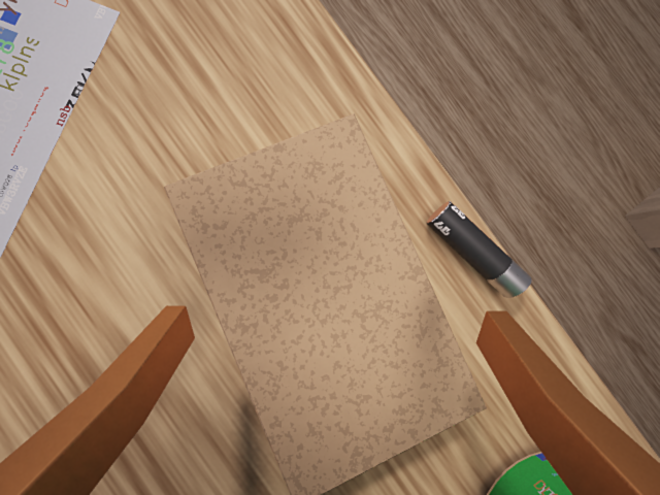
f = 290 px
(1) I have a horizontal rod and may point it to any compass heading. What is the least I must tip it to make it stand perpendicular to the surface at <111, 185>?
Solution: roughly 90 deg
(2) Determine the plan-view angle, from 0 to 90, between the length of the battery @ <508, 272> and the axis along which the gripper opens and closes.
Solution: roughly 42 deg
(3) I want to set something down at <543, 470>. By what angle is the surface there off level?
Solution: roughly 90 deg
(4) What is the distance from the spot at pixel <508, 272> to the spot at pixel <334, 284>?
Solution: roughly 7.6 cm
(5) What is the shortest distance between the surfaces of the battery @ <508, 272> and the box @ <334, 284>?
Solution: roughly 1.4 cm
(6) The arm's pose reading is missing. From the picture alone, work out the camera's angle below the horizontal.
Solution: roughly 84 deg
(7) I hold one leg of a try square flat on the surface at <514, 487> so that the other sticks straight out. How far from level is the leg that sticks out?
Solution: roughly 0 deg
